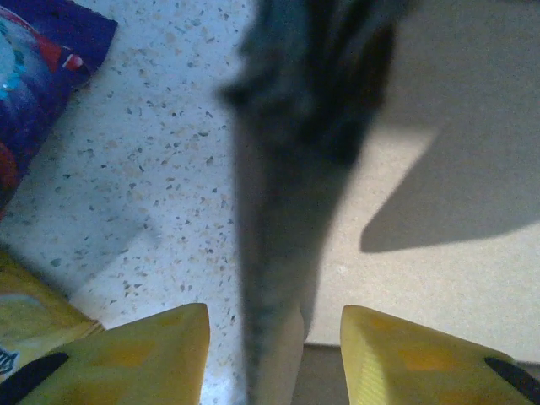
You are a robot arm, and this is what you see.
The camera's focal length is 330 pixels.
<question>Splitting the photo into two halves along a vertical line through the gripper, is the yellow packet located at column 40, row 321 missing from the left or right part?</question>
<answer>right</answer>
<question>For the yellow packet located at column 40, row 321 to be kept by the crop, which half of the frame should be trimmed off, left or right?</question>
<answer>right</answer>
